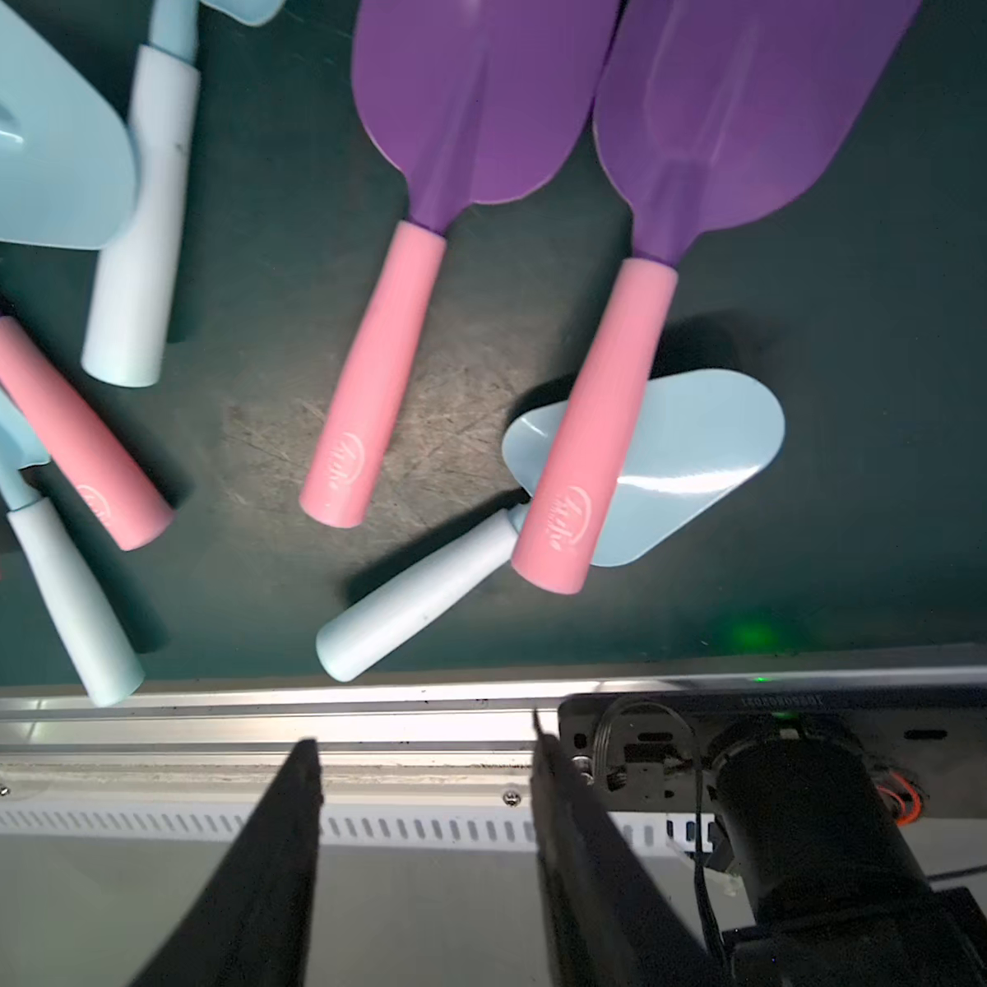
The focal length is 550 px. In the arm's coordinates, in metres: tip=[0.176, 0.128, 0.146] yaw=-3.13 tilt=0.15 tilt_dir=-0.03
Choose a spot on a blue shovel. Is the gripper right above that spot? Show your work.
Blue shovel: pixel (678, 462)
Going straight down, the gripper lands at: (475, 437)
Gap right in the image ≈ 0.073 m
Gap up in the image ≈ 0.003 m
Image right, in the arm's axes = (cos(yaw), sin(yaw)) = (cos(-3.13), sin(-3.13)) = (-1.000, -0.012)
Image up, in the arm's axes = (-sin(yaw), cos(yaw)) = (0.012, -1.000)
Move = gap right × image right + gap up × image up = 0.073 × (-1.000, -0.012) + 0.003 × (0.012, -1.000) = (-0.073, -0.004) m
Goal = tip + move = (0.176, 0.128) + (-0.073, -0.004) = (0.103, 0.124) m
Distance to move = √((-0.073)² + (-0.004)²) = 0.073 m
Lined up (within 0.02 m)? 0.073 ≥ 0.02, so no
